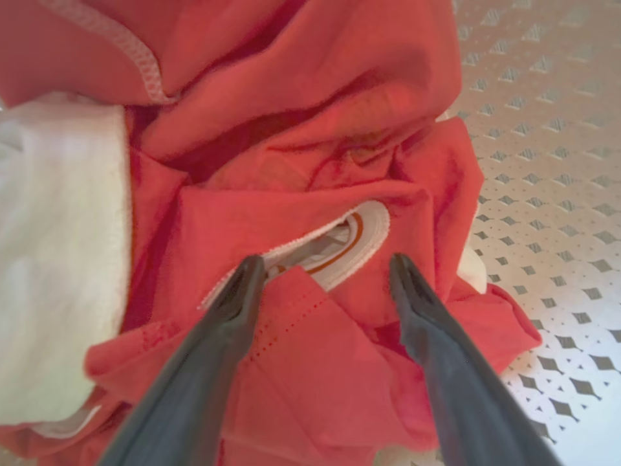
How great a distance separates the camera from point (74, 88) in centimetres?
10.0

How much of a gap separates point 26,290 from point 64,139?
48mm

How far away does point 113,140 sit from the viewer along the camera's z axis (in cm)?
10.1

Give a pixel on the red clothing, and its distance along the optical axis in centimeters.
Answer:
[314, 116], 9.9 centimeters

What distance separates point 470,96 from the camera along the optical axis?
13.0 cm

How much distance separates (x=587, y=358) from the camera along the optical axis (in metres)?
0.122

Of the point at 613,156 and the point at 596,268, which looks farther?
the point at 596,268

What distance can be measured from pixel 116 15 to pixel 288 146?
0.178ft

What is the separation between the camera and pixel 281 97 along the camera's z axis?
94 mm

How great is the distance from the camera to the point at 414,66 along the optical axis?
8.9 centimetres

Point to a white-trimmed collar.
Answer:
[372,222]

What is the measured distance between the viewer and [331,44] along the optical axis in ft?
0.283

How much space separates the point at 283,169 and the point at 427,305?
0.189 ft

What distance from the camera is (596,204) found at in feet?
0.360

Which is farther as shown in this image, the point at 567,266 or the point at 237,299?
the point at 567,266

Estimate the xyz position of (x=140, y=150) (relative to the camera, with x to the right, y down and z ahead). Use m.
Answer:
(-0.055, -0.027, 0.106)

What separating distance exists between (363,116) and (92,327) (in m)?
0.109

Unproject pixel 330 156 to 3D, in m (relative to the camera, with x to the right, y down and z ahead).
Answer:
(0.006, -0.025, 0.103)

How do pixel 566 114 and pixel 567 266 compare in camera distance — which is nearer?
pixel 566 114
